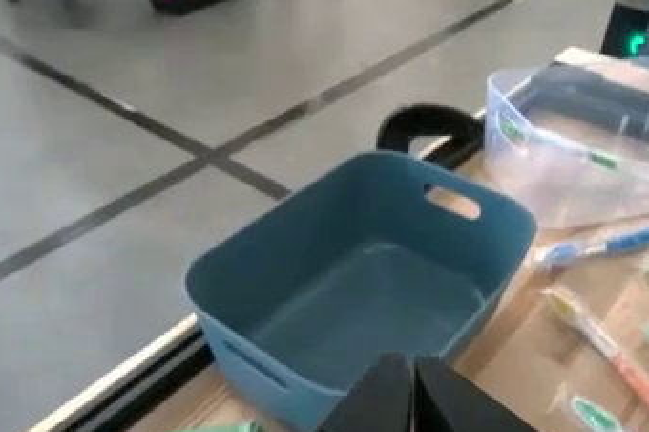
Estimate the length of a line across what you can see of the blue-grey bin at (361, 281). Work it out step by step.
Real span: about 21.4 cm
Edge pixels: (222, 368), (501, 194)
Span in pixels = sqrt((501 - 222)^2 + (368 - 194)^2) = 329 px
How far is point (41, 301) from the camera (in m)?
1.631
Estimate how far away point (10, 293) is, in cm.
164.7
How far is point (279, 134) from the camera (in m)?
2.310
